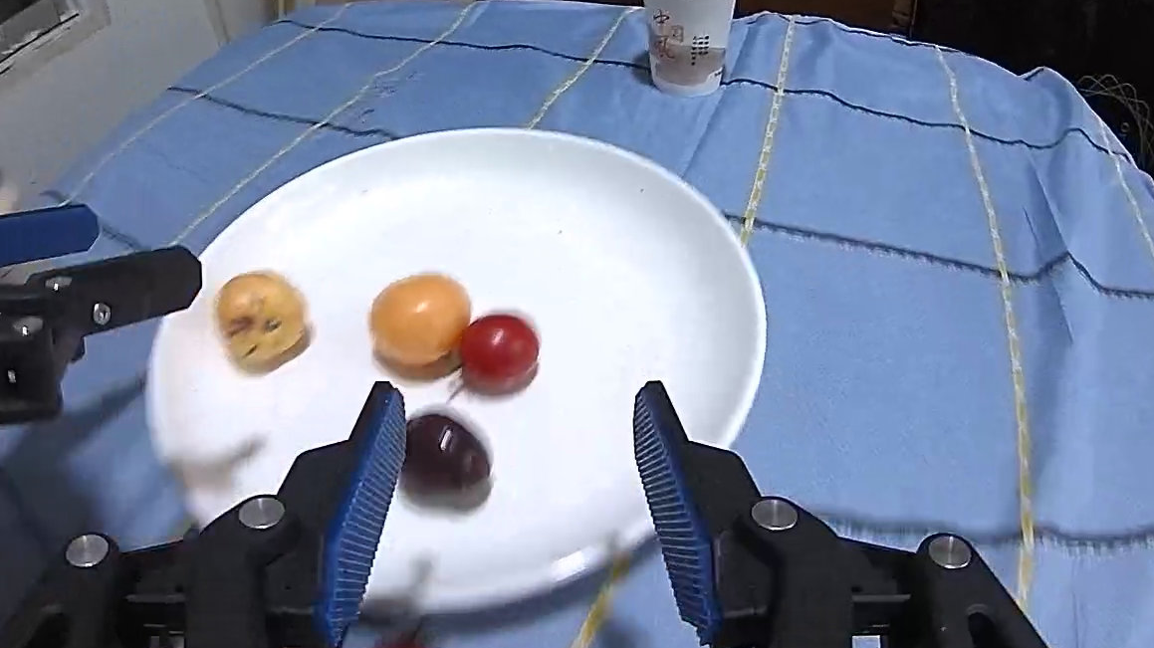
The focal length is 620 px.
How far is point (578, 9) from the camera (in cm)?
57.1
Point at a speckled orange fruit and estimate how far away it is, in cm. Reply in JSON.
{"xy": [264, 320], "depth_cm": 23.8}
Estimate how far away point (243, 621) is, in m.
0.055
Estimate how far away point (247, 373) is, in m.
0.252
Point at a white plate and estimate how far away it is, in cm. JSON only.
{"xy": [578, 201], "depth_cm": 31.7}
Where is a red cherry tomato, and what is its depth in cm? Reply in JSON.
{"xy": [501, 348], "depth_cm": 22.6}
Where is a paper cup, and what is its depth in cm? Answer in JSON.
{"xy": [686, 31], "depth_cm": 39.6}
